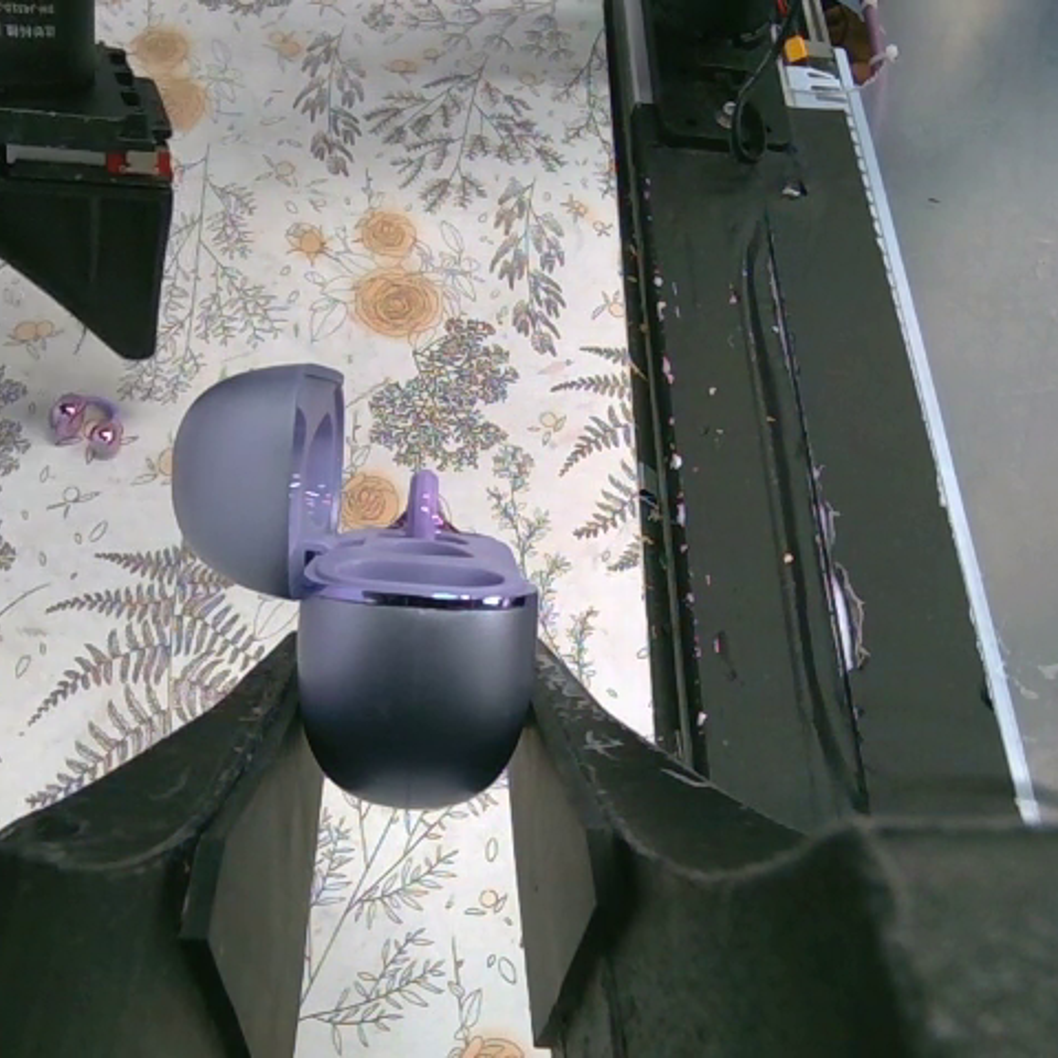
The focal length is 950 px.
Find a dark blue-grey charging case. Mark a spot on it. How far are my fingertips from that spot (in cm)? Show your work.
Where the fingertips would meet: at (416, 658), depth ~ 14.9 cm
Dark blue-grey charging case: at (415, 594), depth ~ 9.7 cm
Forward = object depth - fingertip depth = 9.7 - 14.9 = -5.2 cm
Right of the fingertips ~ 0.1 cm
Down from the fingertips ~ -1.3 cm
Straight-line distance = sqrt(forward**2 + right**2 + down**2) = sqrt((-5.2)**2 + 0.1**2 + (-1.3)**2) = 5.4 cm
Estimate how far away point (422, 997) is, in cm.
31.3
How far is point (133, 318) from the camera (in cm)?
34.9
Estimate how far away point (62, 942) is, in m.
0.048
